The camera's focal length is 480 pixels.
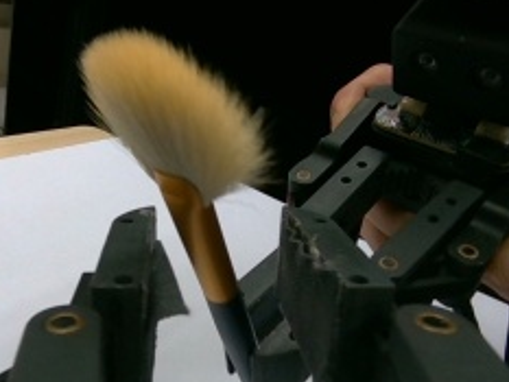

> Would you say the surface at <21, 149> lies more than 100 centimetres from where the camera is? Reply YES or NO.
NO
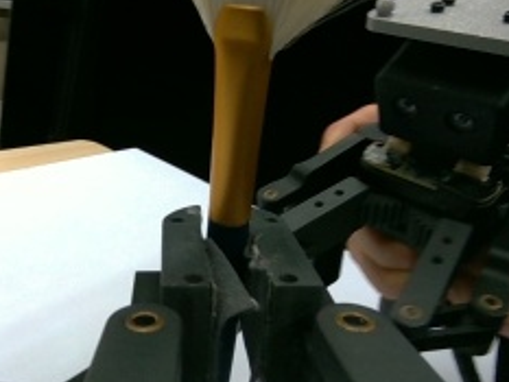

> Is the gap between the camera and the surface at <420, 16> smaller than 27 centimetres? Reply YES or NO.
YES
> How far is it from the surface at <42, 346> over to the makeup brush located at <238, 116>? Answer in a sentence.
The distance is about 26.7 centimetres.
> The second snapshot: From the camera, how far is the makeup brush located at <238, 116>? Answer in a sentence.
The camera is 9.0 centimetres from the makeup brush located at <238, 116>.
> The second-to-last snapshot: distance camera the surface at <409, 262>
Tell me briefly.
Somewhere near 13.6 centimetres.
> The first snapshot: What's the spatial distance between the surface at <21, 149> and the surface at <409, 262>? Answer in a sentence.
It's about 54.6 centimetres.
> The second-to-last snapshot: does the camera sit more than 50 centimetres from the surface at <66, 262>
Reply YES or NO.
NO
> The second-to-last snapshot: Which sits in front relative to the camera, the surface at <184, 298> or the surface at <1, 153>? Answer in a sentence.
Pretty sure it's the surface at <184, 298>.
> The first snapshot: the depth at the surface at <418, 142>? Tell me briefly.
17.3 centimetres.
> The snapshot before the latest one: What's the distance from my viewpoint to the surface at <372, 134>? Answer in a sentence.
The depth is 18.5 centimetres.
